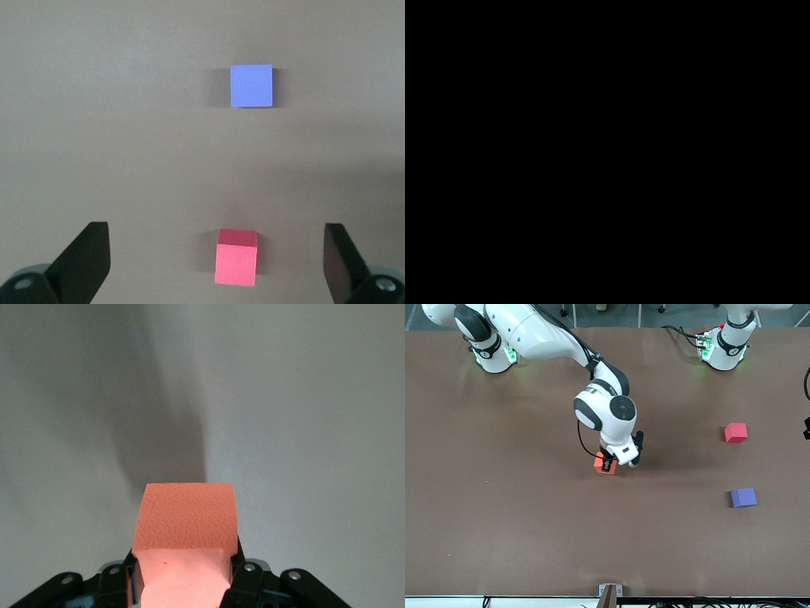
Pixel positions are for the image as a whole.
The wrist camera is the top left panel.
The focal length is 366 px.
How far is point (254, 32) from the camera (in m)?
0.586
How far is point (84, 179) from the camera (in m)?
0.602
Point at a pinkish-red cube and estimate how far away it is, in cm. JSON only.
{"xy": [236, 257], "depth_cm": 54.4}
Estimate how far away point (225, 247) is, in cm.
54.5
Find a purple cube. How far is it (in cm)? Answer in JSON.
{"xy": [252, 84], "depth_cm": 53.3}
